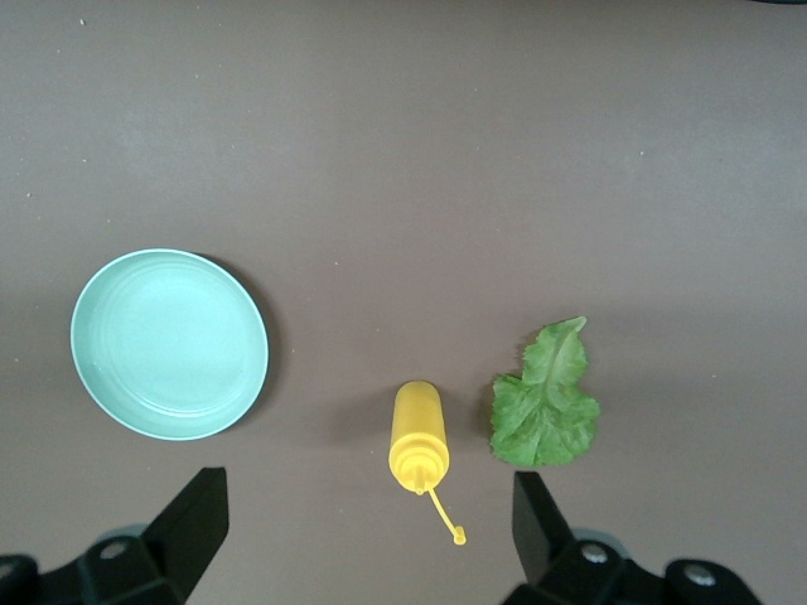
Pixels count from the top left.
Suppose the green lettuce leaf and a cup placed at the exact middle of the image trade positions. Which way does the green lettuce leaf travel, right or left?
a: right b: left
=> b
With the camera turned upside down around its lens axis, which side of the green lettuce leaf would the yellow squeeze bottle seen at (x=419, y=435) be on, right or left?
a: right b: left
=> a
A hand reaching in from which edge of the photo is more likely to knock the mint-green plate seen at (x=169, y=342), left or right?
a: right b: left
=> b
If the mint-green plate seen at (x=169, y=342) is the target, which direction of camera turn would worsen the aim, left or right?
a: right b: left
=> a
